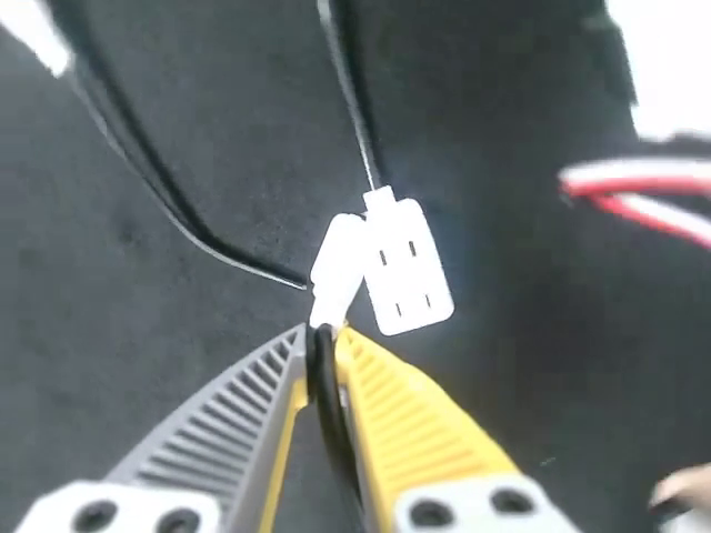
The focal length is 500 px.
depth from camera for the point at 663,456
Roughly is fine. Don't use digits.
twenty-four centimetres
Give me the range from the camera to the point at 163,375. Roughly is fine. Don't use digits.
twenty-three centimetres
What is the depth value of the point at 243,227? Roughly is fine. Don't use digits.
twenty-one centimetres
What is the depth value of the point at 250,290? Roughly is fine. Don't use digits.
twenty-two centimetres
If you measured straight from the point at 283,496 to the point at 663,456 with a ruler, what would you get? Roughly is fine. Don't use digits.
eighteen centimetres
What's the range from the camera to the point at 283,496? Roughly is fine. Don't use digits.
twenty-four centimetres
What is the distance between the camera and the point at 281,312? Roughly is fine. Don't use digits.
twenty-two centimetres
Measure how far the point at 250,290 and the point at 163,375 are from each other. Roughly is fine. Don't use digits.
six centimetres
